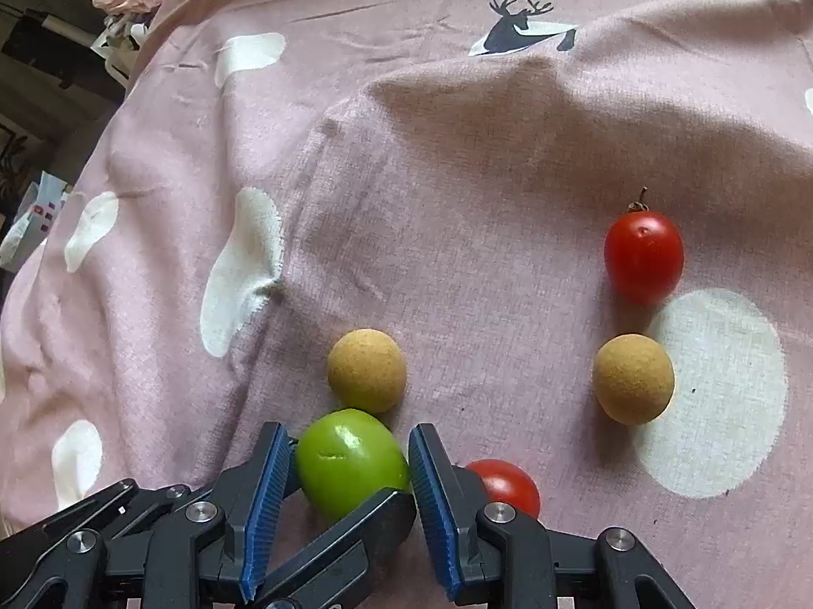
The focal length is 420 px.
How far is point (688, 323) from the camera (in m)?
0.10
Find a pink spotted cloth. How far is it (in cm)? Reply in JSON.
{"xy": [355, 127], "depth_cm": 14.8}
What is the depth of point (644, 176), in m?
0.11
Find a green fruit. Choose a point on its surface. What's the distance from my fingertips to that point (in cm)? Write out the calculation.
Where the fingertips would meet: pixel (351, 443), depth ≈ 12.9 cm
Green fruit: pixel (347, 455), depth ≈ 11.4 cm
Ahead = object depth - fingertip depth = 11.4 - 12.9 = -1.5 cm
Right of the fingertips ≈ -0.1 cm
Down from the fingertips ≈ -0.1 cm
Distance = √(ahead² + right² + down²) = √((-1.5)² + (-0.1)² + (-0.1)²) = 1.5 cm
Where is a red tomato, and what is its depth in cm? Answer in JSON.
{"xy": [508, 483], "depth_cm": 10.0}
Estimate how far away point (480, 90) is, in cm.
13.0
